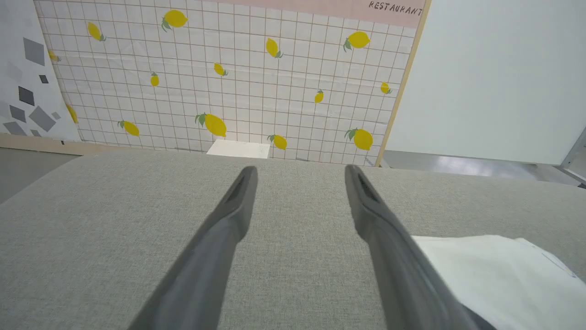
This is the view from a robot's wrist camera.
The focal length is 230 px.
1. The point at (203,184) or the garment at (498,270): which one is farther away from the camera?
the point at (203,184)
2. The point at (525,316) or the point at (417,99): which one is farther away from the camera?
the point at (417,99)
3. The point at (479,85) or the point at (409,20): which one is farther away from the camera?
the point at (479,85)
